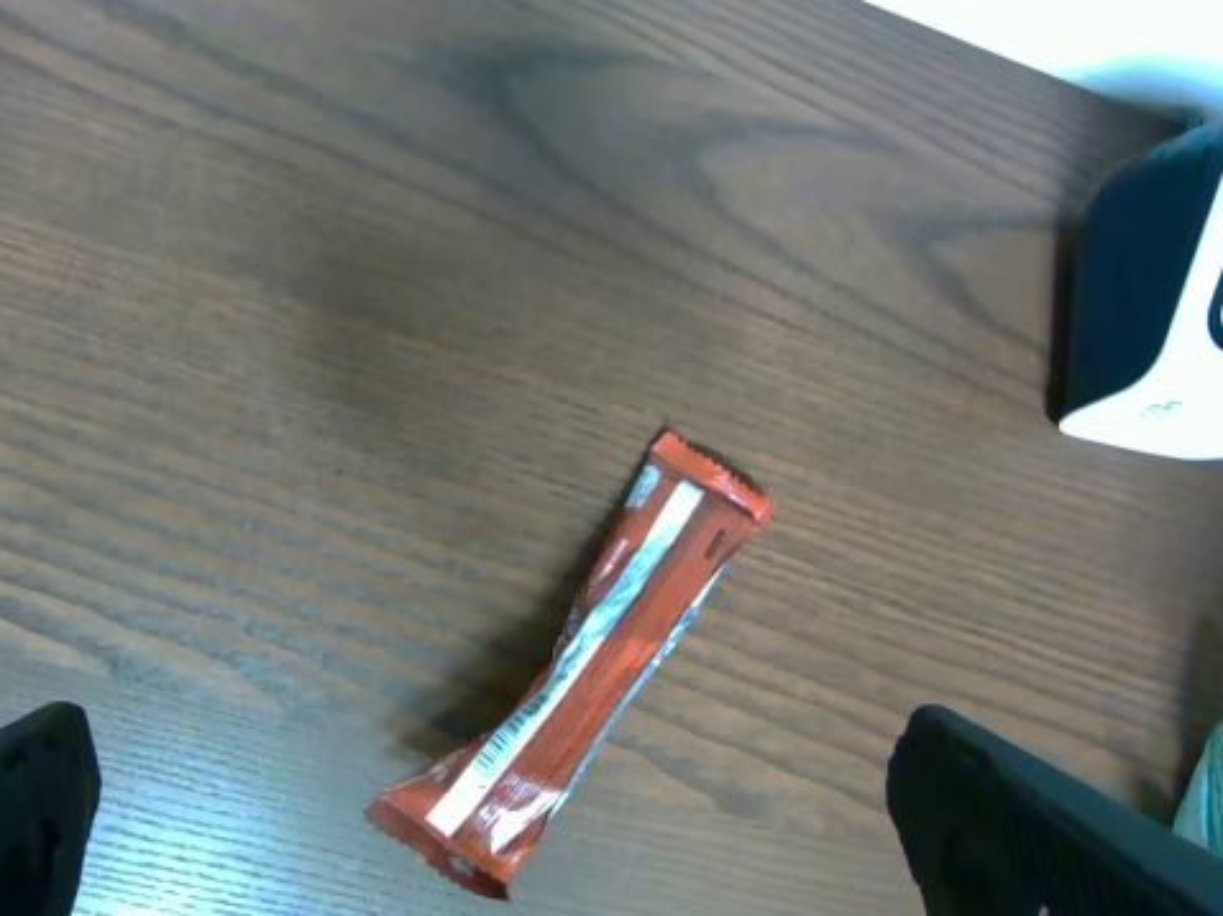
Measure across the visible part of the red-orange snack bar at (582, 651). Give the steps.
Physical size ~ 17.2 cm
Endpoints: (430, 861), (719, 464)
Size in the image = sqrt((719 - 430)**2 + (861 - 464)**2) = 491 px
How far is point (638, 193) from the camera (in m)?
0.335
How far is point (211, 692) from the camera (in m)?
0.279
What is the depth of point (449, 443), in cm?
30.7
